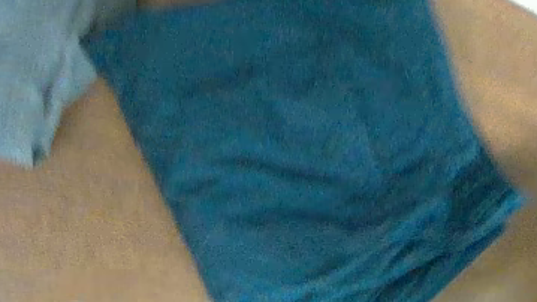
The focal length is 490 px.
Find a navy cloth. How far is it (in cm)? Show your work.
Location: (340, 198)
Edges: (180, 228), (453, 92)
Size in pixels = sqrt((453 - 180)**2 + (228 - 92)**2) = 305 px
Real size ~ 27.1 cm
Depth = focal length * real size / size in pixels = 490 * 27.1 / 305 = 43.5 cm
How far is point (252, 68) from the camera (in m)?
0.406
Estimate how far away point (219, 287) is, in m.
0.386
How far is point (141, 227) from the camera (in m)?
0.373
